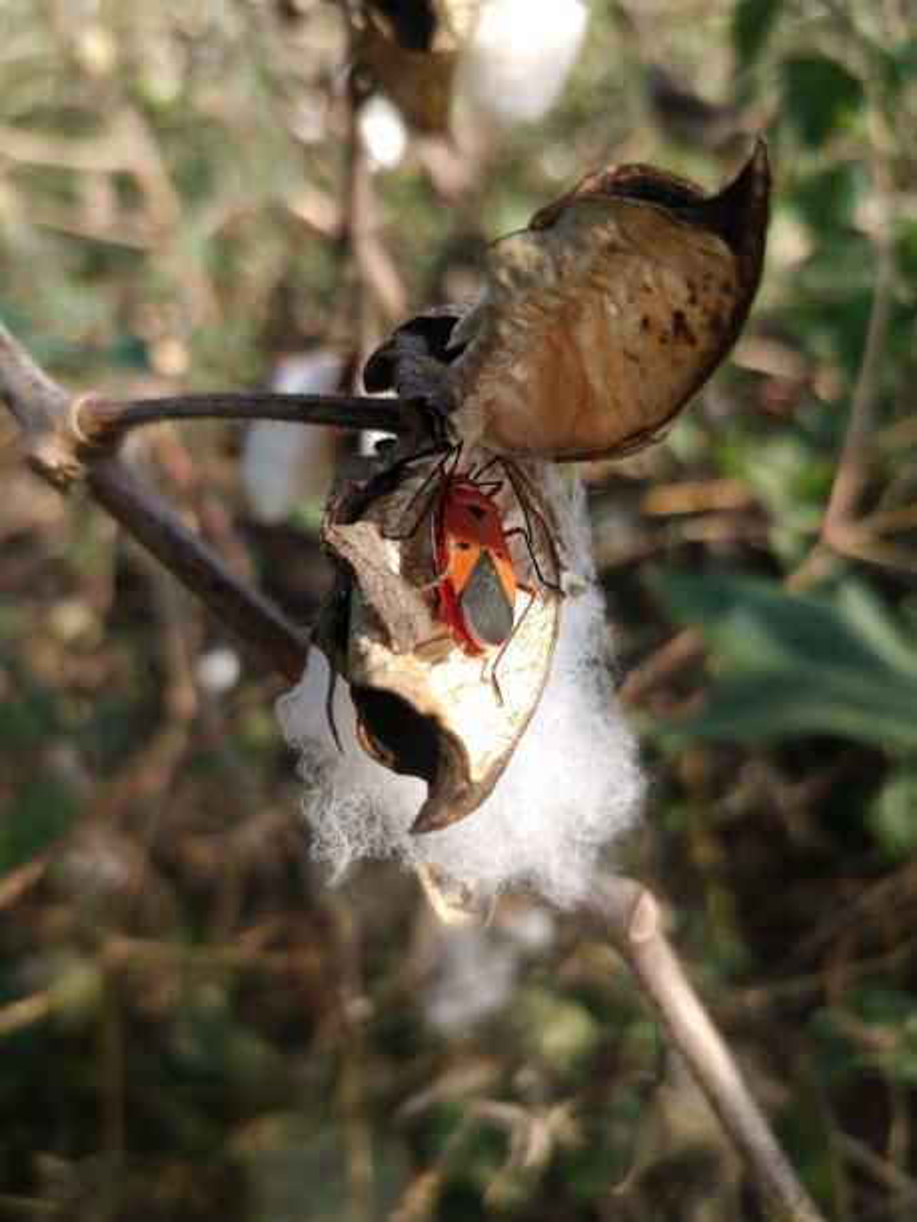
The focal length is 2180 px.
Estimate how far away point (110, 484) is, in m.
0.205
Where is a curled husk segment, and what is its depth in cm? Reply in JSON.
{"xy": [594, 316], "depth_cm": 17.5}
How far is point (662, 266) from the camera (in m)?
0.169
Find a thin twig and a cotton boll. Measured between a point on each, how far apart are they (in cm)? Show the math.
Thin twig: pixel (232, 404), depth ~ 17.7 cm
Cotton boll: pixel (532, 789), depth ~ 19.8 cm
Offset across the image ~ 4.2 cm
Depth offset = 19.8 - 17.7 = 2.1 cm
Straight-line distance = sqrt(offset across the image**2 + depth offset**2) = sqrt(4.2**2 + 2.1**2) = 4.7 cm
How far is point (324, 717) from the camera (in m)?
0.191
